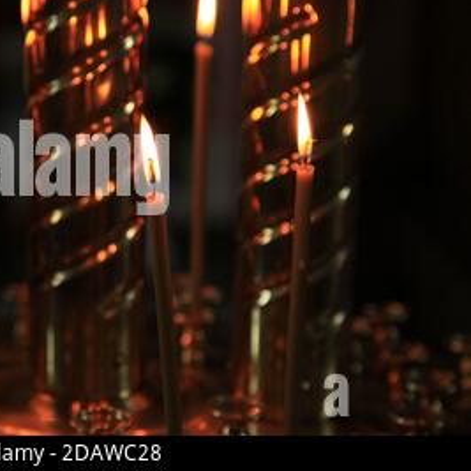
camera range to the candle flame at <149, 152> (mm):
720
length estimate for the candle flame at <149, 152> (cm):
3
